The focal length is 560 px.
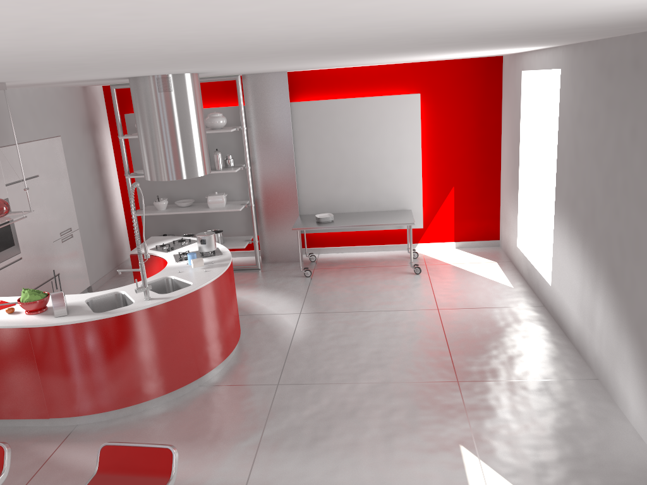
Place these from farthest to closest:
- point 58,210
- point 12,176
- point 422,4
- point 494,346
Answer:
point 58,210 → point 12,176 → point 494,346 → point 422,4

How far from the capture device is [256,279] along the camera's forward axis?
7.39 metres

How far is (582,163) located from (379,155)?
325 centimetres

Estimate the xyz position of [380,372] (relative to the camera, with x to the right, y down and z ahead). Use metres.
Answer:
(0.49, 1.12, 4.83)

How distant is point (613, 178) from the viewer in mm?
4030

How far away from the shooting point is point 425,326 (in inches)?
223

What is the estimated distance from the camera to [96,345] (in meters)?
4.21

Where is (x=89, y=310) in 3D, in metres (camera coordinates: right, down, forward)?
(-1.80, 0.52, 4.31)

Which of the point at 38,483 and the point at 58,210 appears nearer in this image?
the point at 38,483

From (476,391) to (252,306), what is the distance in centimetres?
292

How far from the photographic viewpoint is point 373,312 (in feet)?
19.9

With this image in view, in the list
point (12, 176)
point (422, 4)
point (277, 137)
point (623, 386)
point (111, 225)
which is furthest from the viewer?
point (111, 225)

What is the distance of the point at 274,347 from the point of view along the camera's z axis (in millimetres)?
5432

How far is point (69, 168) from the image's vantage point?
696 cm

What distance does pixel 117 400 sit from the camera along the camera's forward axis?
4365mm

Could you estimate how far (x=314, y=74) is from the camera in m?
7.59

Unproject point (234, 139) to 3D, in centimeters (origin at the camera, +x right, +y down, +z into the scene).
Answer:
(-121, -141, 763)

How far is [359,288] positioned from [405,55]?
2.99m

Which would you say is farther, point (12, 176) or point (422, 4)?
point (12, 176)

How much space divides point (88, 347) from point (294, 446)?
1707 mm

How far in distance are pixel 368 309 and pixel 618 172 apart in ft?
9.81

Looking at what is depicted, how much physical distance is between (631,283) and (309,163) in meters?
4.65
